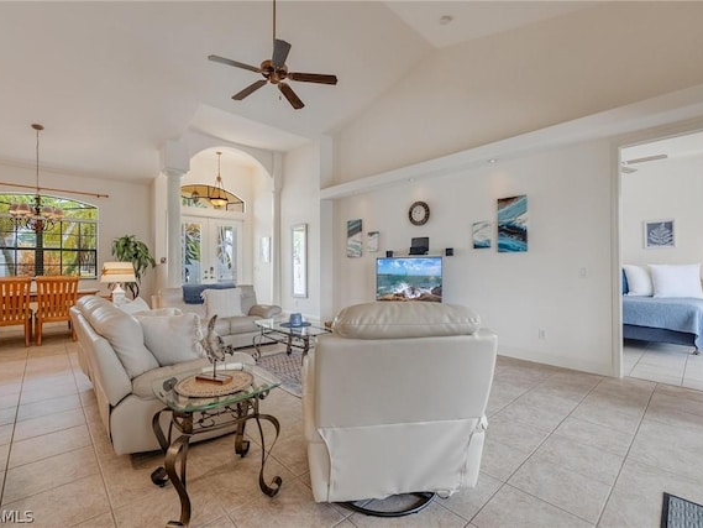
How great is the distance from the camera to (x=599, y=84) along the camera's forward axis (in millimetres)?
3682

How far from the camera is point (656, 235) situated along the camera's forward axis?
5.74m

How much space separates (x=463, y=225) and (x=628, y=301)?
8.12 ft

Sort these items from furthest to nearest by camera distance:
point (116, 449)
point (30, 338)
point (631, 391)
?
point (30, 338), point (631, 391), point (116, 449)

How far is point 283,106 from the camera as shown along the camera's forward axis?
554 centimetres

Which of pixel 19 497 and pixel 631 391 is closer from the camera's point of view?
pixel 19 497

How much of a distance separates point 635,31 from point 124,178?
346 inches

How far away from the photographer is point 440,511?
1634mm

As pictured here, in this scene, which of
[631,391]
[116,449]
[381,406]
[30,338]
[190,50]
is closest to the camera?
[381,406]

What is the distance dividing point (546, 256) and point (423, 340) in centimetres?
340

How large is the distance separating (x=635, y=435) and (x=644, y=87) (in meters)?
3.33

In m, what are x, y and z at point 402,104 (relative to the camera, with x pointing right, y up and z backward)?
(0.85, 2.71, -5.62)

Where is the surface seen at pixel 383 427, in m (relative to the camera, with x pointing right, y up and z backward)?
(0.14, -0.74, -1.50)

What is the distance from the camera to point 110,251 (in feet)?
23.2

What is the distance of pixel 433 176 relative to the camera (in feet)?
16.9

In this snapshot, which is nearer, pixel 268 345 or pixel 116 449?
pixel 116 449

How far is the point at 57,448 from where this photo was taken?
6.95 ft

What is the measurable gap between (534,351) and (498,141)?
269 cm

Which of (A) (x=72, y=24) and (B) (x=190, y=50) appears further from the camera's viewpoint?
(B) (x=190, y=50)

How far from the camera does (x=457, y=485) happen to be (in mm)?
1656

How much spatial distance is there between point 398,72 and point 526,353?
471 centimetres

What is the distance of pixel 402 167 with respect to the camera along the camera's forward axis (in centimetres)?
546

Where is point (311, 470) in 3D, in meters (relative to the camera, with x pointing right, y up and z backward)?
(-0.18, -0.95, -1.51)
